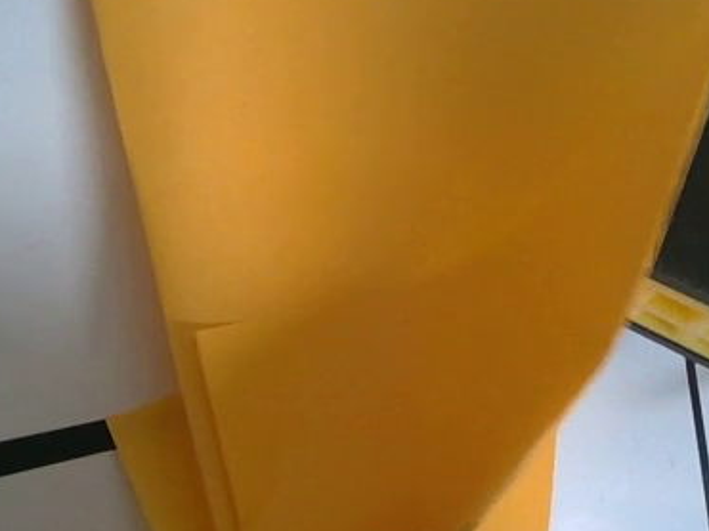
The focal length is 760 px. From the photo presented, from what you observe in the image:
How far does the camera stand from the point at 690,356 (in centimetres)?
13.8

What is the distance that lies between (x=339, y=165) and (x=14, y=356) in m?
0.052

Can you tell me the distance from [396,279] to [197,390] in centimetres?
3.3

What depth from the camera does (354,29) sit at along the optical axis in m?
0.119

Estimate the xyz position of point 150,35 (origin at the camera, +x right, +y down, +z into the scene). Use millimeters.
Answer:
(-27, -31, 105)

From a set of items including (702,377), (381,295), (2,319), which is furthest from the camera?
(702,377)

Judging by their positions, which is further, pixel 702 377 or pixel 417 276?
pixel 702 377

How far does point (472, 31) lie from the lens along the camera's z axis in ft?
0.398

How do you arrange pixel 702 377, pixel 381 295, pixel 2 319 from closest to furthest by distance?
1. pixel 2 319
2. pixel 381 295
3. pixel 702 377

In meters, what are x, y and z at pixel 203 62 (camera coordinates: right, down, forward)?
(-0.021, -0.028, 0.109)

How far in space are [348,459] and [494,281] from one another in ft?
0.110

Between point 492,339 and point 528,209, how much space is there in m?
0.021

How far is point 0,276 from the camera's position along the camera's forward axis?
93 mm

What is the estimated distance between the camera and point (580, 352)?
0.343 feet

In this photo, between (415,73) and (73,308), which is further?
(415,73)

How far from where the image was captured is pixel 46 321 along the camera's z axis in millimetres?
95

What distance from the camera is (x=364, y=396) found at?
0.109 m

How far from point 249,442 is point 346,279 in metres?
0.028

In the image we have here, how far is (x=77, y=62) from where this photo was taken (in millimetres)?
101

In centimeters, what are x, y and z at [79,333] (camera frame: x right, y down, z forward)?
(-3.4, 0.8, 9.7)

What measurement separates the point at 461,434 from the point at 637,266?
0.034m

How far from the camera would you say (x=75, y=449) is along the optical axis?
0.310 feet
